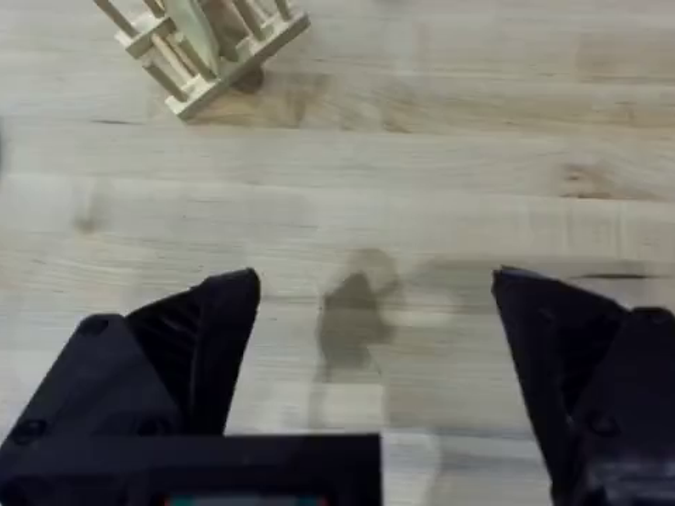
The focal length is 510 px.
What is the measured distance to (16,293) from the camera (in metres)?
0.41

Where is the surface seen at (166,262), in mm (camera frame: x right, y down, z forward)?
(-130, 7, 405)

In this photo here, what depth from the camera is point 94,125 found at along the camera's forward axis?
42.2 cm

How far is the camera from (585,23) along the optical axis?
39.0 cm

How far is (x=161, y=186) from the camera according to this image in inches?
16.21

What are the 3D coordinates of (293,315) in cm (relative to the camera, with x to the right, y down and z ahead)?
(-3.3, 4.7, 39.1)

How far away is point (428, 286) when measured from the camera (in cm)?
38.3

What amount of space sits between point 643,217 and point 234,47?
0.34m

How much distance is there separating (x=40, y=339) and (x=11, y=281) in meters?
0.05

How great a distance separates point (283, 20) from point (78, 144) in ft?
0.62

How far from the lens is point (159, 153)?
414mm

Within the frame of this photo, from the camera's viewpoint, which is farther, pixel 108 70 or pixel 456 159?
pixel 108 70

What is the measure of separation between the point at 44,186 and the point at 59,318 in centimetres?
10.5

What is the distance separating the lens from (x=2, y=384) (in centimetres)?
40.9

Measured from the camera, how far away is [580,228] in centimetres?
37.5

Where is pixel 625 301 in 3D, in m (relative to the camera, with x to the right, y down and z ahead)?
(0.213, 0.036, 0.367)

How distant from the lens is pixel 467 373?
1.226 ft

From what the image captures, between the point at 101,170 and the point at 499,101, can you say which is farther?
the point at 101,170

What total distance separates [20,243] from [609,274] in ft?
1.48

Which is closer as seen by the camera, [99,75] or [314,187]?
[314,187]

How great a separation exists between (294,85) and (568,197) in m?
0.23
